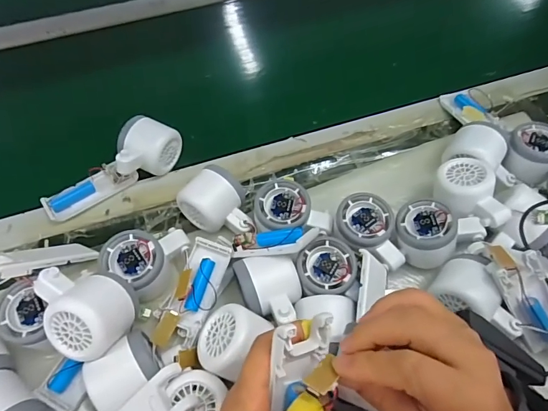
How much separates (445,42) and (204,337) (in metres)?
0.57

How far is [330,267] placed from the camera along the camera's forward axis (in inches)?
15.07

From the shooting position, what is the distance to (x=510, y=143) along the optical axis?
0.45 m

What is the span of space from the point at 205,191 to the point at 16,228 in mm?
223

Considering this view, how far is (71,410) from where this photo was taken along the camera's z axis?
347 millimetres

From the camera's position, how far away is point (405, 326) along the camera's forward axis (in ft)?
0.73

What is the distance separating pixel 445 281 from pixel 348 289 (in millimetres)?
93

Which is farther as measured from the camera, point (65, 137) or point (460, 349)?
point (65, 137)

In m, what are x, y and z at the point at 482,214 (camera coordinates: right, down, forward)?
(0.210, 0.009, 0.400)

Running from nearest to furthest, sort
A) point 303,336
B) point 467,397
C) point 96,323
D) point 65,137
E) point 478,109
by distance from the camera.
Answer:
point 467,397, point 303,336, point 96,323, point 478,109, point 65,137

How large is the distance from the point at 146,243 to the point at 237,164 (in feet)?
0.54

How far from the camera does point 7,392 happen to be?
33.5 centimetres

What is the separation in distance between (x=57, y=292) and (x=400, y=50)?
638 mm

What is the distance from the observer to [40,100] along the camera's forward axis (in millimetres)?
750

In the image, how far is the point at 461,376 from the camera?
0.694 feet

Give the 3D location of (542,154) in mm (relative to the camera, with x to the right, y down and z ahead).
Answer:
(294, -56, 437)

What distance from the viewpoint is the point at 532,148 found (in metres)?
0.45

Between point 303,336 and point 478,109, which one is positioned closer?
point 303,336

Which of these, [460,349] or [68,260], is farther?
[68,260]

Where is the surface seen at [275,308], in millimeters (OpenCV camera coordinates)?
(1, 92, 357)

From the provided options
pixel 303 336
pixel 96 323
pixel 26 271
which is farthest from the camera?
pixel 26 271

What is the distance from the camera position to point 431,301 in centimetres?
25.7

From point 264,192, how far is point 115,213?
7.19 inches
